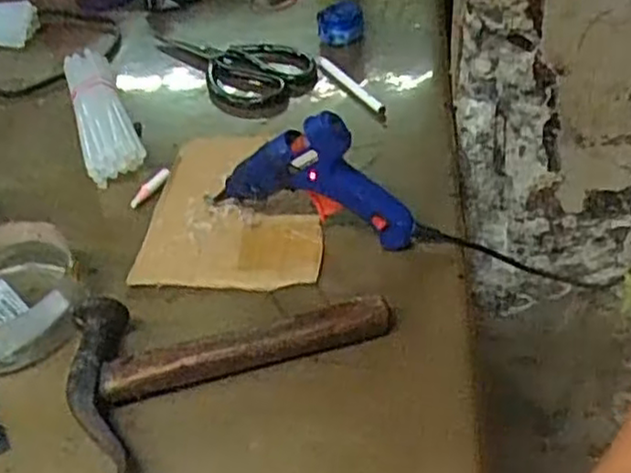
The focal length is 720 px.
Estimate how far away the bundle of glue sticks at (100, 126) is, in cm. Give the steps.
Edges: (72, 53), (122, 174)
True size: about 11.4 cm
Apparent size = sqrt((122 - 72)^2 + (174 - 53)^2) = 131 px
Distance from the camera = focal length * true size / apparent size = 720 * 11.4 / 131 = 62.7 cm
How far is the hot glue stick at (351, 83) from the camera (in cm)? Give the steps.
Edges: (316, 59), (385, 114)
True size: about 8.0 cm
Apparent size = sqrt((385 - 316)^2 + (114 - 59)^2) = 88 px
Distance from the camera = focal length * true size / apparent size = 720 * 8.0 / 88 = 65.5 cm
